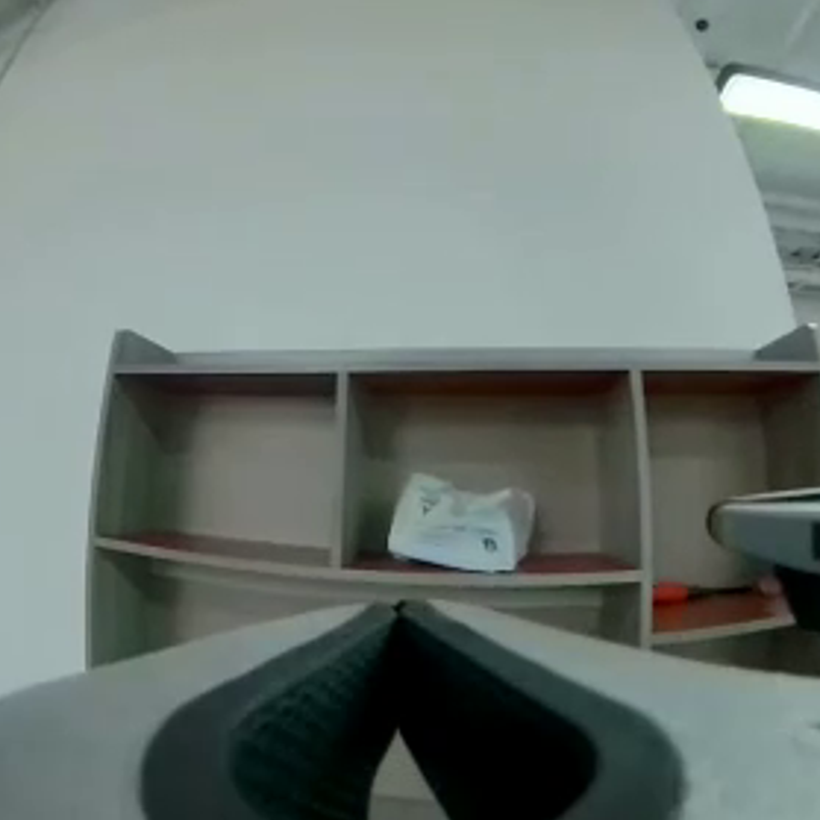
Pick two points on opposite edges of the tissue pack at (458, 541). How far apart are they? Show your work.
True size ≈ 8.4 cm
Opposite edges: (454, 569), (467, 491)
Size in pixels = √((467 − 454)² + (569 − 491)²) = 79 px
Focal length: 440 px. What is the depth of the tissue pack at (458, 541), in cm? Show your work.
Depth = focal length × true size / size in pixels = 440 × 8.4 / 79 = 46.8 cm
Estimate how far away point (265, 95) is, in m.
0.745
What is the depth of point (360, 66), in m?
0.735
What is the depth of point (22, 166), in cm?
81.5
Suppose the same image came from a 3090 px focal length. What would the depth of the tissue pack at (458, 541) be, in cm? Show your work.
Depth = focal length × true size / size in pixels = 3090 × 8.4 / 79 = 328.6 cm
